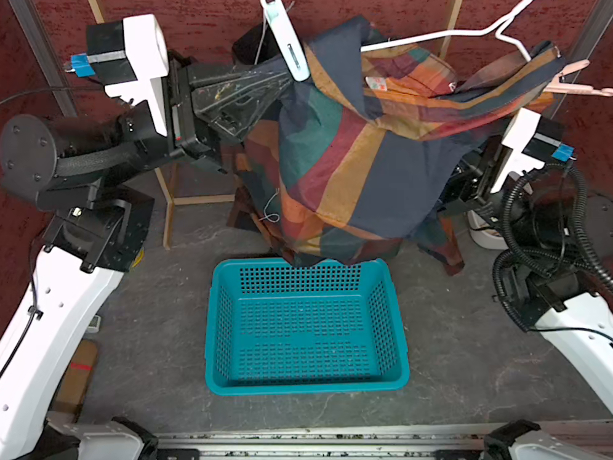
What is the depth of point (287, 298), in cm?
96.0
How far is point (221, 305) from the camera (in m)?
0.871
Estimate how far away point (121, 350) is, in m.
0.889
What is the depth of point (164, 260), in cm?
102.2
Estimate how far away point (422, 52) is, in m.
0.392
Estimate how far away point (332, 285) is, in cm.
94.7
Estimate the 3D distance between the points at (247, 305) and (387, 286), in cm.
29.7
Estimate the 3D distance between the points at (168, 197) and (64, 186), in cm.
75.5
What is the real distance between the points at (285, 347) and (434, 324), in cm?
31.8
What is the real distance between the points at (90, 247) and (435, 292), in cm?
78.2
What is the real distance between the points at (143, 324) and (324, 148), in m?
0.700
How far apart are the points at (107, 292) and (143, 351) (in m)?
0.532
